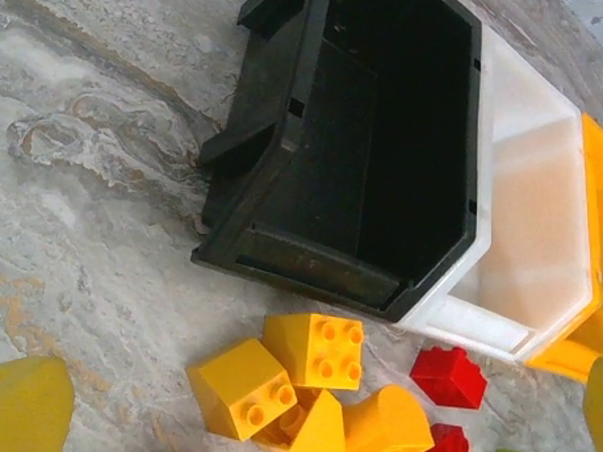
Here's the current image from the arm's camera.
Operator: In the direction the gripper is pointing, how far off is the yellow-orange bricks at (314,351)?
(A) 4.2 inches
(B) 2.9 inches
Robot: A
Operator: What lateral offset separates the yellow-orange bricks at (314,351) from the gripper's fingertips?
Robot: 0.2 inches to the left
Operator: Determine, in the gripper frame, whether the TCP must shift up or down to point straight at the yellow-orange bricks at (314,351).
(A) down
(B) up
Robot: A
